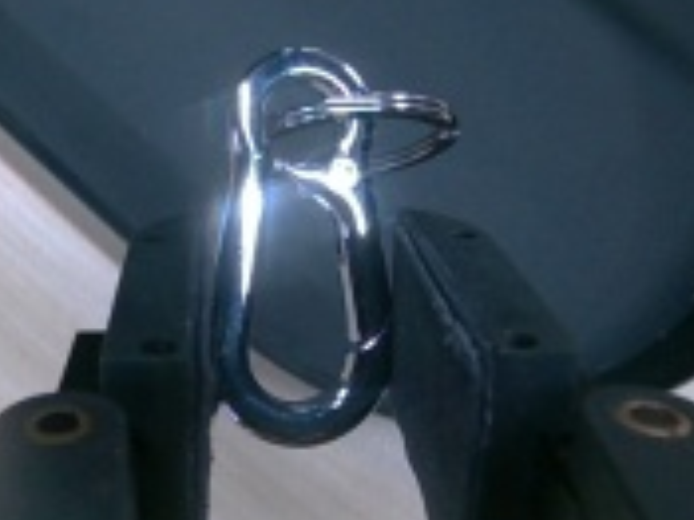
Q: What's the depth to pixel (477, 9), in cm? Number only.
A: 20.2
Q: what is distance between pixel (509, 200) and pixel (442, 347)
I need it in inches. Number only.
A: 4.7
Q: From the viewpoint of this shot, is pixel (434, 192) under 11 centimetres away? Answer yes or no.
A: no
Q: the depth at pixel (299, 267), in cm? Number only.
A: 19.4
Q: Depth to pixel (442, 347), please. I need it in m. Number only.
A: 0.086
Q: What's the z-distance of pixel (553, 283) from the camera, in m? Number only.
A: 0.201
